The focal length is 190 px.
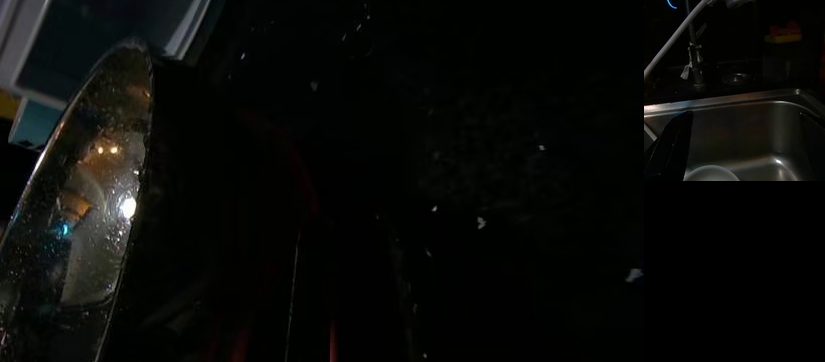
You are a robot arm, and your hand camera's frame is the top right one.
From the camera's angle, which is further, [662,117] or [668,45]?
[662,117]

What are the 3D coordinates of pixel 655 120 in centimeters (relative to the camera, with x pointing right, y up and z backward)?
(-18.9, -7.2, -44.6)

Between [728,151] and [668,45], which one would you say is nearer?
[668,45]

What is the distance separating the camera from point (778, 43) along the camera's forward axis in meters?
0.468

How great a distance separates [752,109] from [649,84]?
0.275 m

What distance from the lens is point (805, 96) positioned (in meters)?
0.469

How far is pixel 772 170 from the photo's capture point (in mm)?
471

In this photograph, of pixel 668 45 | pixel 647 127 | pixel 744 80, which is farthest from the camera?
pixel 744 80

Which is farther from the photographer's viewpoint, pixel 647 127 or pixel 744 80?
pixel 744 80

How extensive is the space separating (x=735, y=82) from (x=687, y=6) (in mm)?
219

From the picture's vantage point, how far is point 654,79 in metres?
0.514

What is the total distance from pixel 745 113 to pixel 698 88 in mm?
143

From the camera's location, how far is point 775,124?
0.478 metres

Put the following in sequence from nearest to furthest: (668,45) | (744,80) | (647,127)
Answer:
(668,45) < (647,127) < (744,80)

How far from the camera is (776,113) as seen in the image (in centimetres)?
47.3

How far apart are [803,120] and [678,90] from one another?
438 millimetres

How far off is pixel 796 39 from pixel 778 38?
0.164 feet

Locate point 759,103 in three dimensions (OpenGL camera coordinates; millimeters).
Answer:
(62, -31, -466)

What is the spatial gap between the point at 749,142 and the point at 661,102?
0.242 m

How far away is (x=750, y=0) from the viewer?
0.333 meters

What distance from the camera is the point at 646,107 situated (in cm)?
45.6

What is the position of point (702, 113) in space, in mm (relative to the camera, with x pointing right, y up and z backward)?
(-78, -57, -453)

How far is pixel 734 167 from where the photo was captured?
1.582ft
